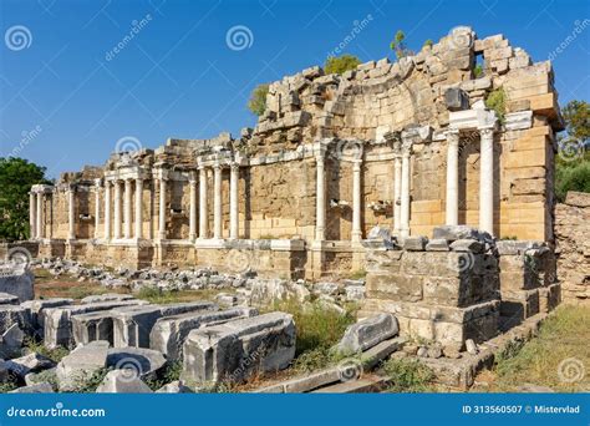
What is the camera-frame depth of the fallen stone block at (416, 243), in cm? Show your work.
Edges: (403, 242), (427, 242)
Physical span across the line of sight ~ 35.3 cm
Span in the image = 427 - 403 = 24 px
Focal length ~ 450 px
Distance = focal length * physical span / span in the image = 450 * 35.3 / 24 = 661.9 cm
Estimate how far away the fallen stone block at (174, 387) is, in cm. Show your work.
Edges: (155, 391), (193, 391)
Physical span across the line of sight ~ 33.6 cm
Span in the image = 193 - 155 = 38 px
Distance = focal length * physical span / span in the image = 450 * 33.6 / 38 = 397.9 cm
